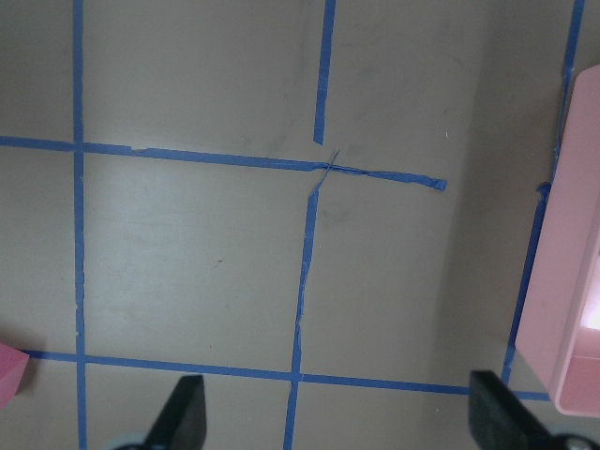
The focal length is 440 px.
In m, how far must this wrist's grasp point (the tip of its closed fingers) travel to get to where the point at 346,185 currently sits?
0.308

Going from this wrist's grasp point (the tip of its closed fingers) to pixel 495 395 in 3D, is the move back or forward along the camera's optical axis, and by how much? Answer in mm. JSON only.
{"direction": "back", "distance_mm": 34}

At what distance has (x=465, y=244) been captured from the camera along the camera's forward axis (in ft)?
1.514

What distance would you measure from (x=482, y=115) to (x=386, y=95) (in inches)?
3.86

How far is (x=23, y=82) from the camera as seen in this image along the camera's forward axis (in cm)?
43.1

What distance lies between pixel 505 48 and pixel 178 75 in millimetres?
320

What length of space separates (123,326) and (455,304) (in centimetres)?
36.7

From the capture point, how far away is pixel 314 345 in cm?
48.7

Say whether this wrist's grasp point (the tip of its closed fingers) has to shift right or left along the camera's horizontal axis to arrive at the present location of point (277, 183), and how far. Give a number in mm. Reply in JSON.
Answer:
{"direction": "left", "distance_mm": 36}

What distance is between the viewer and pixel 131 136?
0.441 metres

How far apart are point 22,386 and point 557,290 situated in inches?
23.07

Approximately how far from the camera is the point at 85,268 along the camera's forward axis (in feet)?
1.546

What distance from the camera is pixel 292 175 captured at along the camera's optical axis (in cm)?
44.8

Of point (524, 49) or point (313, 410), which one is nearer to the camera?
point (524, 49)

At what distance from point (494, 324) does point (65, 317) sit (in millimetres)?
476

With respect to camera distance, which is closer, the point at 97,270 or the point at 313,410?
the point at 97,270

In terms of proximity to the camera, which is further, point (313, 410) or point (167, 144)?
point (313, 410)

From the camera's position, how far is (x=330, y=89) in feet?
1.411

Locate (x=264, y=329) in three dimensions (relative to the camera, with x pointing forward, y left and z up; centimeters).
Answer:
(48.4, 4.0, -11.4)

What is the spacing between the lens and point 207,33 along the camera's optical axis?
0.420 m

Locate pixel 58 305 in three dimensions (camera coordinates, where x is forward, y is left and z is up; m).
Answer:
(0.480, 0.268, -0.087)

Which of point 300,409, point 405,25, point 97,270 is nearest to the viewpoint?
point 405,25

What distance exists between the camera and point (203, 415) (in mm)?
145

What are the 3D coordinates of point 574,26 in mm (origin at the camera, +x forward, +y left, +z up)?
(415, -262, 192)

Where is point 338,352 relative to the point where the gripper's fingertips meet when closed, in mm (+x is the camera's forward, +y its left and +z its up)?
(328, -30, -83)

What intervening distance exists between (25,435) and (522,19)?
709 millimetres

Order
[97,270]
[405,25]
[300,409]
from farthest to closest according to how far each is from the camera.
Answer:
[300,409], [97,270], [405,25]
